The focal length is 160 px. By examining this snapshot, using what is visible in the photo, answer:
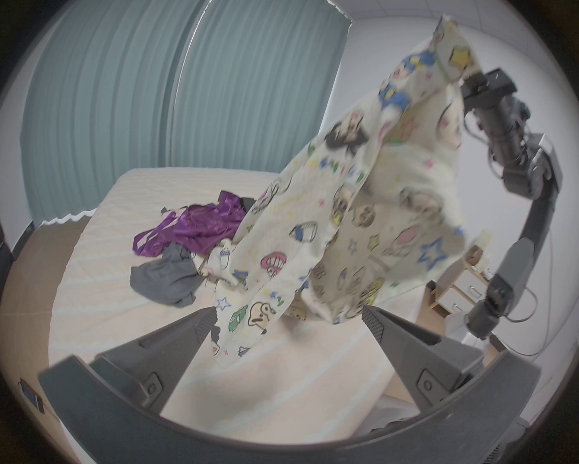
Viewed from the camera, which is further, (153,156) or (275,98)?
(275,98)

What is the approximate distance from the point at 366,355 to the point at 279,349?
161mm

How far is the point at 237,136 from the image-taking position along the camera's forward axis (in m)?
1.323

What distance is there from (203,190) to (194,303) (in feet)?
1.911

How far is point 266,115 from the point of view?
136.0 cm

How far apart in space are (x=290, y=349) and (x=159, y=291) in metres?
0.240

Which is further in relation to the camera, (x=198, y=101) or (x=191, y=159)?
(x=191, y=159)

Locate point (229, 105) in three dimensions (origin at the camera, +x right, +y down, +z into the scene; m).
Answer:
(-0.528, -1.130, 1.101)

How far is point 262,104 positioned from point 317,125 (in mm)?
853

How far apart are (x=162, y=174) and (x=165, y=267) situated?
2.719 feet

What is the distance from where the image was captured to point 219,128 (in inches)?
46.59

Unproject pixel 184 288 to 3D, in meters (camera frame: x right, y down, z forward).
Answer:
(-0.180, 0.097, 0.231)

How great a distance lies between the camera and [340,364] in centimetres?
20.2

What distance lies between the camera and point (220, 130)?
47.17 inches

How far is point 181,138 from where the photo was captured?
1029 millimetres

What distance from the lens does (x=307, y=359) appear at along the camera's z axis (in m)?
0.204

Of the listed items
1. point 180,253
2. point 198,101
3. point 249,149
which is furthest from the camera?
point 249,149

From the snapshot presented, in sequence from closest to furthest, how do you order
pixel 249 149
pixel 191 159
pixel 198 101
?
pixel 198 101
pixel 191 159
pixel 249 149

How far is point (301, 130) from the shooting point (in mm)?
1724

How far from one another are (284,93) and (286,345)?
1966mm

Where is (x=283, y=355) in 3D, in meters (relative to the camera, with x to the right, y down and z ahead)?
(-0.008, 0.191, 0.204)

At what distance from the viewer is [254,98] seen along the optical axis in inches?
46.58

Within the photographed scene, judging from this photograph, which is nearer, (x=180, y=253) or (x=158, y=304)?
(x=158, y=304)
